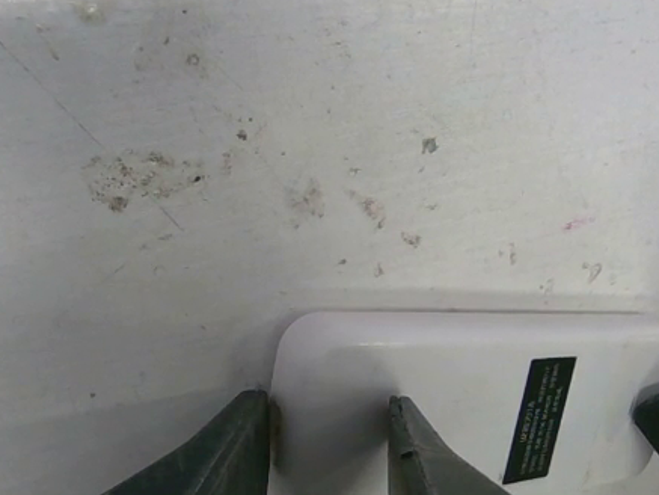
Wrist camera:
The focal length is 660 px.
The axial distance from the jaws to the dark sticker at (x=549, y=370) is 0.8 in.
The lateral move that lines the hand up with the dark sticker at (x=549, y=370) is 2.2 in right.
